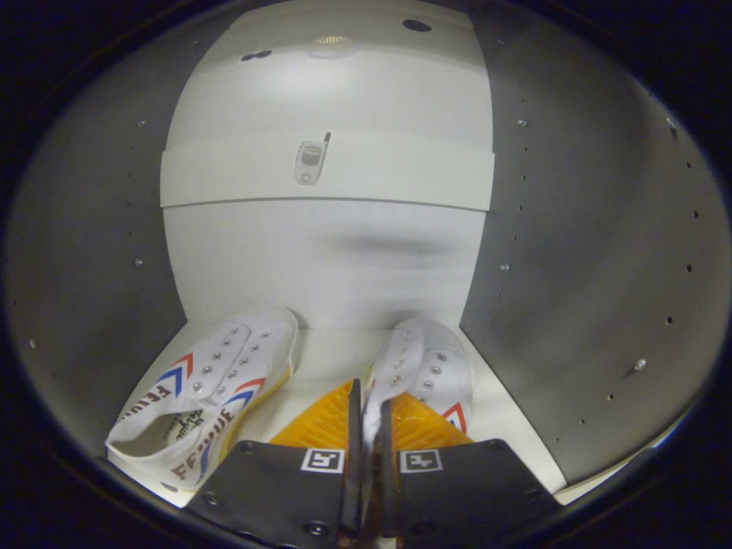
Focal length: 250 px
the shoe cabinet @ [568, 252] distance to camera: 12.4 centimeters.
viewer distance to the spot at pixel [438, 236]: 23.4 centimeters.
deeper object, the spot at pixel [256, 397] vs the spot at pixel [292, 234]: The spot at pixel [292, 234].
